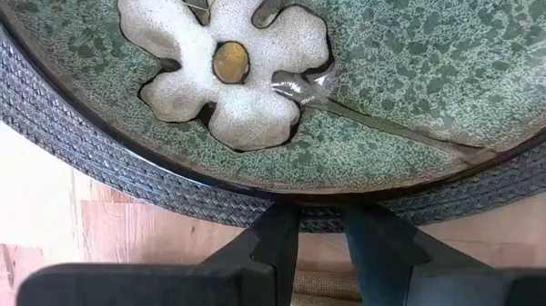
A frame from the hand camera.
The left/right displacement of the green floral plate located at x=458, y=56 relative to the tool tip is 4.1 centimetres right.
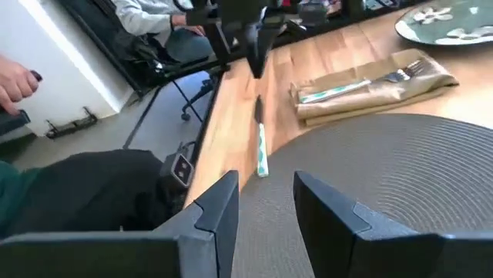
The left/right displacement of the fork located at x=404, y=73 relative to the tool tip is 24.8 centimetres right.
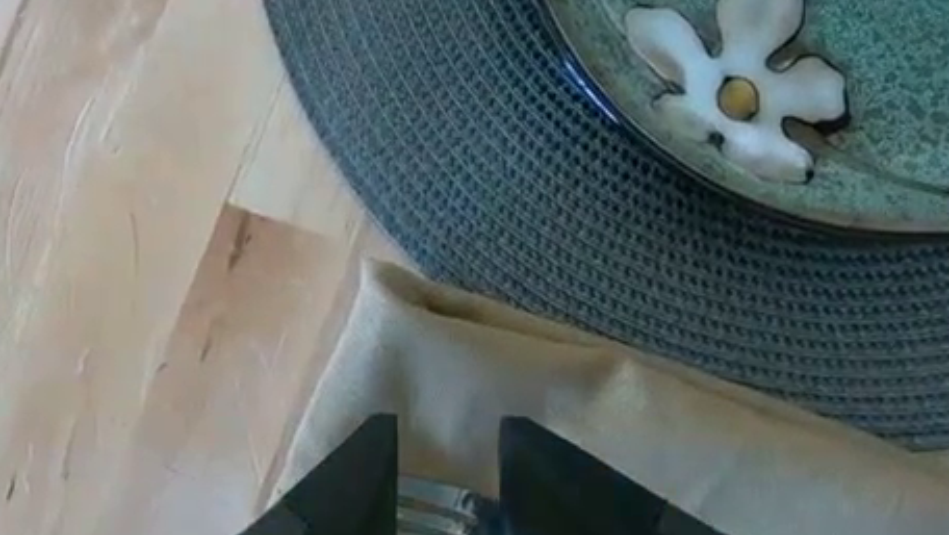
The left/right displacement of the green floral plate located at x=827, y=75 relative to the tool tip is 12.7 centimetres right.
